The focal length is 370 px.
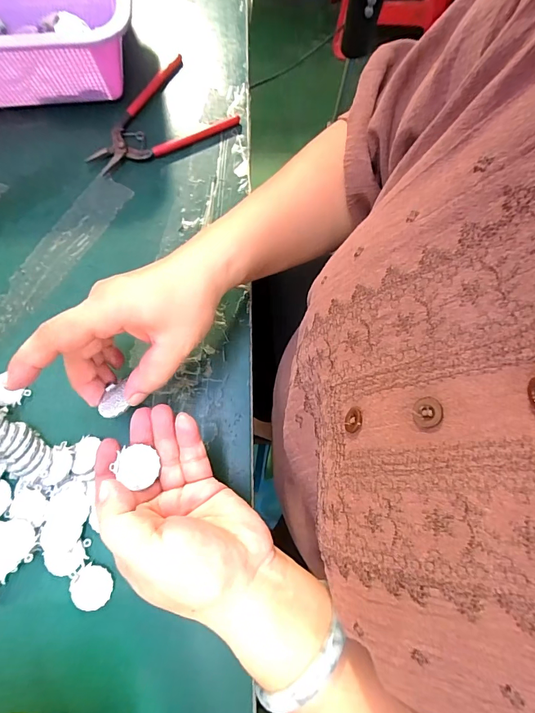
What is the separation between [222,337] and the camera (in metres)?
0.318

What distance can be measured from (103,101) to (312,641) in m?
0.491

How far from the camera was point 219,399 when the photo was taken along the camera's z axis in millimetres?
303

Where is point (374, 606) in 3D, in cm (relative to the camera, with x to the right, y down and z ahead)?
(4.7, 11.0, 16.1)

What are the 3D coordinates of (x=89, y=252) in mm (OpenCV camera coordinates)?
(-164, -95, 336)

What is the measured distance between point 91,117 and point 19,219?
131 mm

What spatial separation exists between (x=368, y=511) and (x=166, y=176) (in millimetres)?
348

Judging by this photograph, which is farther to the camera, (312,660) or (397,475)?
(312,660)

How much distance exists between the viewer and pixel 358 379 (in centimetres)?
18.6

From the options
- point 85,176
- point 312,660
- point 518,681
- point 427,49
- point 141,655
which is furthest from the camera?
point 85,176

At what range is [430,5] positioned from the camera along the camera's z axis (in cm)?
130.8

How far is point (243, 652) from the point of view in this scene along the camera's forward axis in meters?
0.189

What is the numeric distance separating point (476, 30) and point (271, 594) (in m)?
0.306

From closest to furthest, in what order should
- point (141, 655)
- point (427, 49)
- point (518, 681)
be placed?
point (518, 681) < point (427, 49) < point (141, 655)

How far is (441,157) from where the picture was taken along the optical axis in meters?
0.175

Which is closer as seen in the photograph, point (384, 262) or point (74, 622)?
point (384, 262)

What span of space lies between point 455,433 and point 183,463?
0.161 metres

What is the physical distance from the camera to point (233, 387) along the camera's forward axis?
0.306 metres

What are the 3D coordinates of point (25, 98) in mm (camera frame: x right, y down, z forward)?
(-242, -258, 366)

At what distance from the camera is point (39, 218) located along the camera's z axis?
349 millimetres

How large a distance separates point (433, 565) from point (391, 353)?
8.8 centimetres

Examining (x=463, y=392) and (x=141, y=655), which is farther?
(x=141, y=655)

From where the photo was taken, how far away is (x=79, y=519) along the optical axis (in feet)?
0.884
